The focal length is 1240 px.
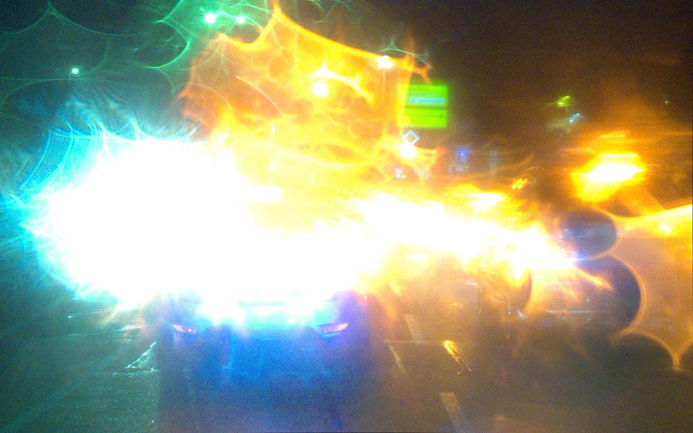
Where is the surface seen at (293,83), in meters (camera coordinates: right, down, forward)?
(-1.19, -3.05, 29.41)

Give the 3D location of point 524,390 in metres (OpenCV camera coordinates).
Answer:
(1.39, 1.36, 9.54)

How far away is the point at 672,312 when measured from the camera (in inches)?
421

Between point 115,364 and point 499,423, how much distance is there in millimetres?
4038

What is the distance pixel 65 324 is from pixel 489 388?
19.9 ft

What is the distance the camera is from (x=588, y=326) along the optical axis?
10.8 m

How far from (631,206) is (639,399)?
2.36m

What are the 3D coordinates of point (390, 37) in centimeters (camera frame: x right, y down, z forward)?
(208, -773, 5519)

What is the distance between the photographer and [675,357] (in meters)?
10.7

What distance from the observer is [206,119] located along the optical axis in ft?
96.1

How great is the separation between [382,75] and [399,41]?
1711 millimetres

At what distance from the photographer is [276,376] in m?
9.60

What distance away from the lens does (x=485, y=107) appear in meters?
55.4

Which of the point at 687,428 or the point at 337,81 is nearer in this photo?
the point at 687,428

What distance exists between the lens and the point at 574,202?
35.3 feet

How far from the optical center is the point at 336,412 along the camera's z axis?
9467 mm

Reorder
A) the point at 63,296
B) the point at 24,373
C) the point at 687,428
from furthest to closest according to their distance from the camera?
the point at 63,296 > the point at 24,373 > the point at 687,428

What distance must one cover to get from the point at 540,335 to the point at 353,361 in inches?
79.5

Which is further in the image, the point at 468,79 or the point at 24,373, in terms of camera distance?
the point at 468,79

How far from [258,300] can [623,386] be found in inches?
129

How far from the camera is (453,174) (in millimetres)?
55634

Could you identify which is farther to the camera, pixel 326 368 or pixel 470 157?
pixel 470 157

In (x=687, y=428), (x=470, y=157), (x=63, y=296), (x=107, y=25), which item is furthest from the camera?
(x=470, y=157)
